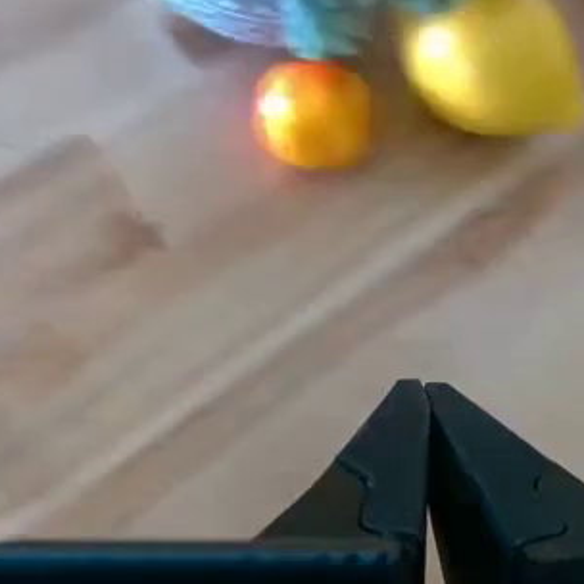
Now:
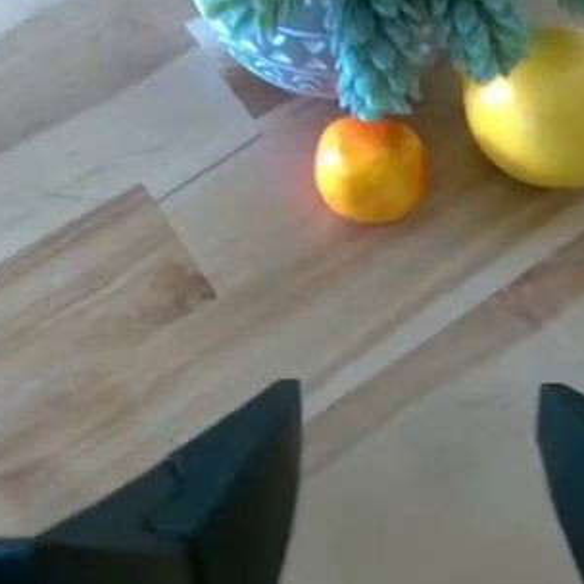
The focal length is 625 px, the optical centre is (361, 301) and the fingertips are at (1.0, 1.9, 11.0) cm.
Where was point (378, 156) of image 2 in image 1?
[324, 100]
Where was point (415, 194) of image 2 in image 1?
[361, 142]
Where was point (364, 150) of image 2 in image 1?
[309, 94]
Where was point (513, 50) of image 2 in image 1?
out of view
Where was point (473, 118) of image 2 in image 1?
[414, 64]
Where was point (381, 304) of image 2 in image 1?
[329, 250]
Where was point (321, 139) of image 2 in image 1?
[264, 84]
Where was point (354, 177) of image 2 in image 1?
[300, 122]
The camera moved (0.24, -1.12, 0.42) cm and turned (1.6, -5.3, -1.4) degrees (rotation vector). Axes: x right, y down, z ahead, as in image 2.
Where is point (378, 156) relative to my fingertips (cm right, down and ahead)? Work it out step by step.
In image 1: (324, 100)
Lens distortion: small
With the camera's turn undone = (324, 100) rotated by (-1.6, 5.3, 1.4) degrees = (387, 119)
Shift in y = 119 - 156 = -37 px
Pixels from centre = 119 - 301 = -182 px
Depth = (focal length · move down - pixels from centre · move ahead) / shift = (625 · (-1.12) - (-182) · 0.42) / (-37) = (-700 - (-76.44)) / (-37) = -623.56 / (-37) = 16.9 cm
Right of the camera = (x - centre x) · depth / focal length = (378 - 361) · 16.9 / 625 = 0.5 cm
Down from the camera = (y - centre y) · depth / focal length = (156 - 301) · 16.9 / 625 = -3.9 cm
From the fingertips = (right, down, depth) - fingertips = (0.5, -3.9, 16.9) - (1.0, 1.9, 11.0) = (-0.5, -5.8, 5.9) cm
If I closed now, would that point be between the fingertips? no
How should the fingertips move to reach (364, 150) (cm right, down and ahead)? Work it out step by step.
In image 1: (309, 94)
Lens distortion: small
With the camera's turn undone = (309, 94) rotated by (-1.6, 5.3, 1.4) degrees = (372, 113)
Shift in y = 113 - 150 = -37 px
Pixels from centre = 113 - 301 = -188 px
Depth = (focal length · move down - pixels from centre · move ahead) / shift = (625 · (-1.12) - (-188) · 0.42) / (-37) = (-700 - (-78.96)) / (-37) = -621.04 / (-37) = 16.8 cm
Right of the camera = (x - centre x) · depth / focal length = (364 - 361) · 16.8 / 625 = 0.1 cm
Down from the camera = (y - centre y) · depth / focal length = (150 - 301) · 16.8 / 625 = -4.1 cm
From the fingertips = (right, down, depth) - fingertips = (0.1, -4.1, 16.8) - (1.0, 1.9, 11.0) = (-0.9, -6.0, 5.8) cm
If I closed now, would that point be between the fingertips? no
